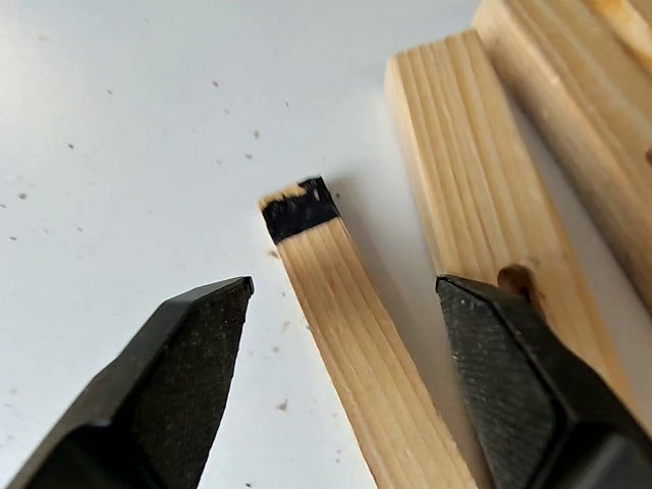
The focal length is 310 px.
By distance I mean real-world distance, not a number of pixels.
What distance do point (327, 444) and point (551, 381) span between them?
0.216 feet

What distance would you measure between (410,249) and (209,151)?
8.9 cm

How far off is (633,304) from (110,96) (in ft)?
0.719

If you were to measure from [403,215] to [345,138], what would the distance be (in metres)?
0.041

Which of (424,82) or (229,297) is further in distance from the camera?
(424,82)

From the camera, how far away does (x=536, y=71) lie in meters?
0.114

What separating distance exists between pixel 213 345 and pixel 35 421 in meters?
0.074

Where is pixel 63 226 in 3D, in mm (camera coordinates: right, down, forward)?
(-103, -14, 116)

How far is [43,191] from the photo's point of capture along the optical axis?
0.395 ft

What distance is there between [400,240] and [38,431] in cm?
13.3

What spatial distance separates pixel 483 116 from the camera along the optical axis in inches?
4.38

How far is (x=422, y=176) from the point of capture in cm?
10.9

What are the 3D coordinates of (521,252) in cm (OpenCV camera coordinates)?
(5.8, -0.4, 9.8)

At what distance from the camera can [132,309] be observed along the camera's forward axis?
0.107m

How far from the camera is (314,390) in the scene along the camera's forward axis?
0.322ft

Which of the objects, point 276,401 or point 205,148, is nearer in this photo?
point 276,401

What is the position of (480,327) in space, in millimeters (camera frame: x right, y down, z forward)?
(34, 15, 74)

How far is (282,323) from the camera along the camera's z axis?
0.105 m

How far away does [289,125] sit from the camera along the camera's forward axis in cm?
12.8

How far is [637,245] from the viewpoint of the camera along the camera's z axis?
0.100 meters

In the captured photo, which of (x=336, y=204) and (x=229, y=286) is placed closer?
(x=229, y=286)
